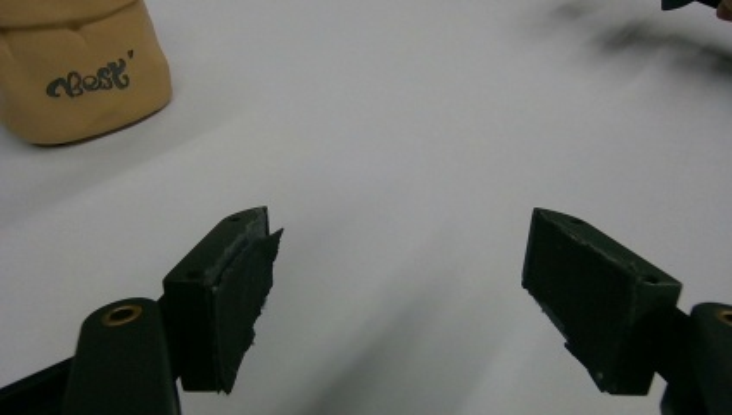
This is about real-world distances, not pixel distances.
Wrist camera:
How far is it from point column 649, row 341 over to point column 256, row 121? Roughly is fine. Around 200 millimetres
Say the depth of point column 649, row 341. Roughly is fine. Around 68 millimetres
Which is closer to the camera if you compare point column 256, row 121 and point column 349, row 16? Point column 256, row 121
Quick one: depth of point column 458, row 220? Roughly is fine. Around 191 millimetres
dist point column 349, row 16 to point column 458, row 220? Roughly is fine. Around 205 millimetres
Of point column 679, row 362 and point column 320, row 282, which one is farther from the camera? Point column 320, row 282
